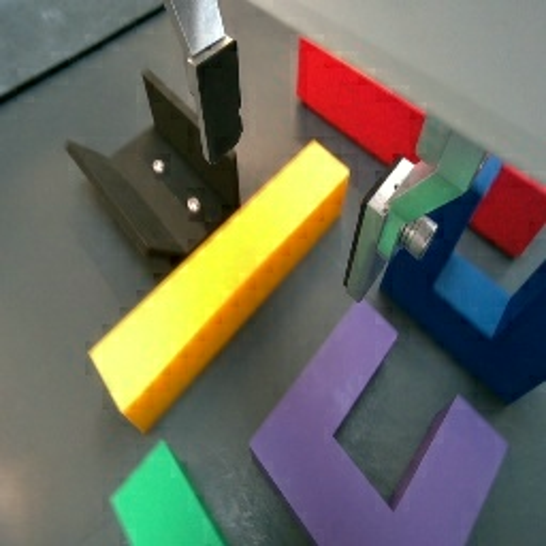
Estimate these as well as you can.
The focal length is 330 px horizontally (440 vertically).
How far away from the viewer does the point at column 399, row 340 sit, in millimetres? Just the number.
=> 238
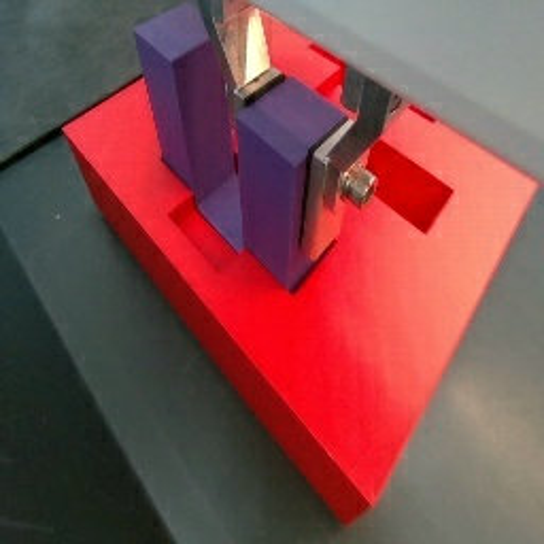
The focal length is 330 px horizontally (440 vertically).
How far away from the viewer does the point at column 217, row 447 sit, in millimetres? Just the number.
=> 173
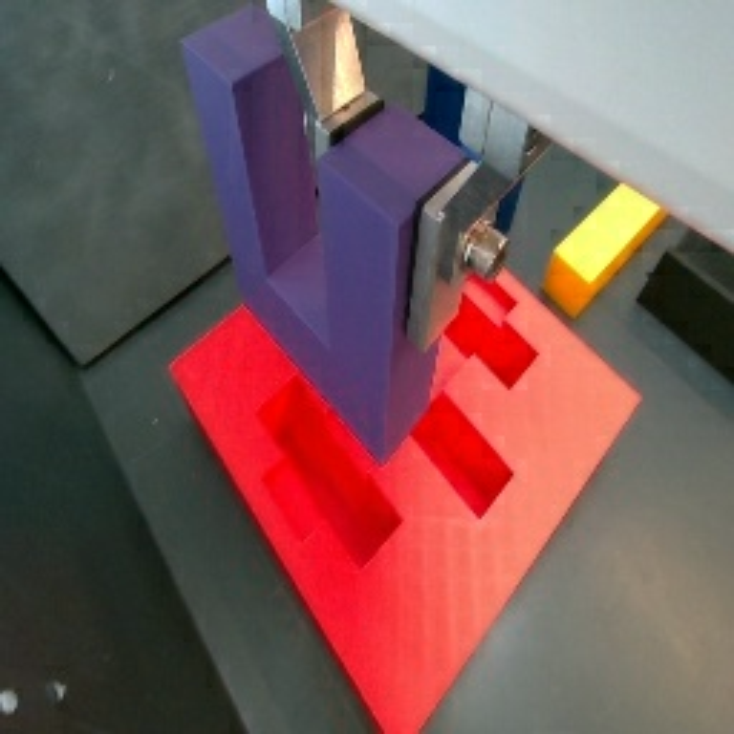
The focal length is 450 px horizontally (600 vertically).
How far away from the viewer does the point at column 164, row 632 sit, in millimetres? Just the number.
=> 260
